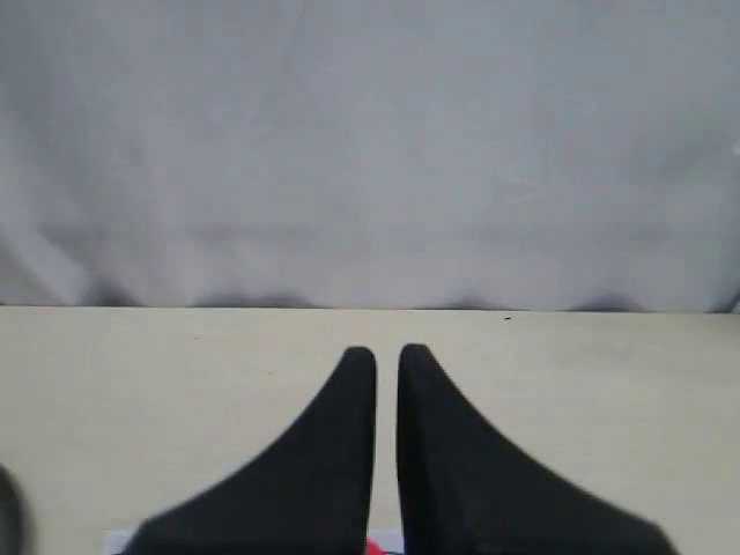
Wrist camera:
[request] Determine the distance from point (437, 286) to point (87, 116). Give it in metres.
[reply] 0.39 metres.
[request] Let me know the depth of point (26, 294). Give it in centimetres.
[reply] 67 centimetres.
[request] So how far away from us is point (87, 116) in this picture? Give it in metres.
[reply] 0.50 metres.
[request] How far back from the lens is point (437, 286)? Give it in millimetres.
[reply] 659 millimetres.
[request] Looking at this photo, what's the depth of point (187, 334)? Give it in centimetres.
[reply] 66 centimetres.
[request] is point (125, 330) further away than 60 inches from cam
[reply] No.
